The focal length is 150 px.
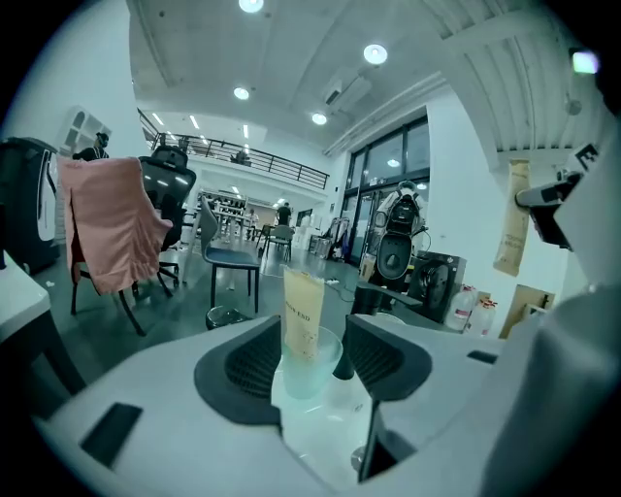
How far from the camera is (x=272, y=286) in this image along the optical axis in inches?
66.12

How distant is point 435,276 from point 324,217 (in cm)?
483.1

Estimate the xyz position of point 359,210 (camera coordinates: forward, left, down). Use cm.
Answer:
(463.1, -156.0, -120.4)

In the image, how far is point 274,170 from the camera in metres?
5.378

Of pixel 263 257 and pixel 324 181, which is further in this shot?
pixel 324 181

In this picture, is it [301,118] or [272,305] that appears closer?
[272,305]

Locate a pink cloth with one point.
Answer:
(112,228)

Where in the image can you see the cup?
[308, 381]

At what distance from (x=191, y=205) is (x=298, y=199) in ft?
14.014

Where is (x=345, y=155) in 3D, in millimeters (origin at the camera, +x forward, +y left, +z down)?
(5207, -1340, -3613)

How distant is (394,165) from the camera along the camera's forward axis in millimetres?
3496

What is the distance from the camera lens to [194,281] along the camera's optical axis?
124.1 cm

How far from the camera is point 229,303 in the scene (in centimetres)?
110.0

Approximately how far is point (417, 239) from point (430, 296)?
149.8cm

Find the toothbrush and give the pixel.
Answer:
(301, 316)

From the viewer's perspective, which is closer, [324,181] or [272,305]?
[272,305]

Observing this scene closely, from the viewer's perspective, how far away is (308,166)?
5.769 m

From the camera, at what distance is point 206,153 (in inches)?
168.20

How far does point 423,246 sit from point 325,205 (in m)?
4.402

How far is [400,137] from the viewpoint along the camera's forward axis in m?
3.312
